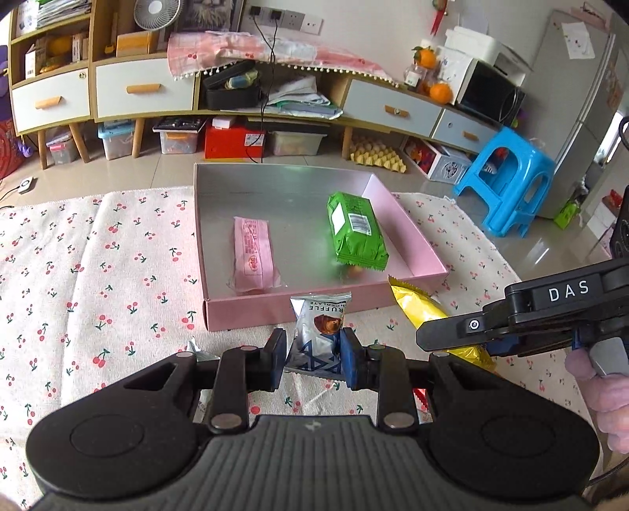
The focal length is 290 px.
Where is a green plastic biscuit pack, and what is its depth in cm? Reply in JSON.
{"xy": [356, 232], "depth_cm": 29.3}
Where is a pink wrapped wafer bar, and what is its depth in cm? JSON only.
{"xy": [254, 256], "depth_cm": 25.6}
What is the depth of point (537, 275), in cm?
109.0
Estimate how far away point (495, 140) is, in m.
1.081
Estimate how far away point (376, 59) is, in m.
1.069
